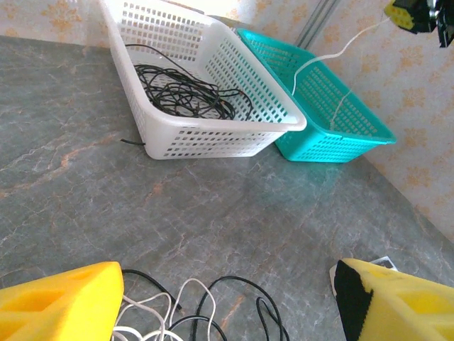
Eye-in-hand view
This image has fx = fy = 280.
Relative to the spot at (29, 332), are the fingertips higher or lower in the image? Higher
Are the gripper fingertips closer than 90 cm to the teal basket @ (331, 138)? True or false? True
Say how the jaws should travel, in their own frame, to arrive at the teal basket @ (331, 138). Right: 17.9 cm, down: 8.7 cm, forward: 38.9 cm
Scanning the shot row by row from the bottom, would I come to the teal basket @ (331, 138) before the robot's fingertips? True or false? False
